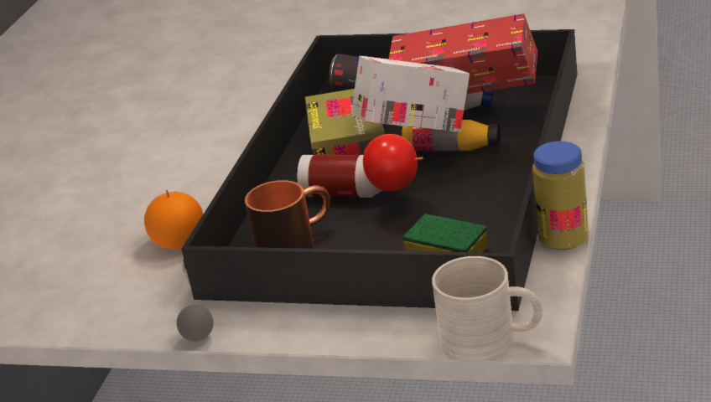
Question: Where along the depth axis is the sponge at column 445, row 235, counting from the camera? I need it in m. Round it. Leave out the unit.
Answer: 1.6

Question: Where along the depth axis is the surface at column 495, row 349, counting from the camera? I need it in m. Round it. Leave out the unit.
Answer: 1.5

Question: Where along the depth axis is the jar at column 560, row 195, counting from the camera? I need it in m. Round it. Leave out the unit.
Answer: 1.6

Question: Where along the depth axis is the mug at column 481, row 315, counting from the camera? I need it in m. Round it. Leave out the unit.
Answer: 1.4

Question: Where along the depth axis is the ball at column 194, row 322, counting from the camera? I need it in m. Round it. Leave out the unit.
Answer: 1.5

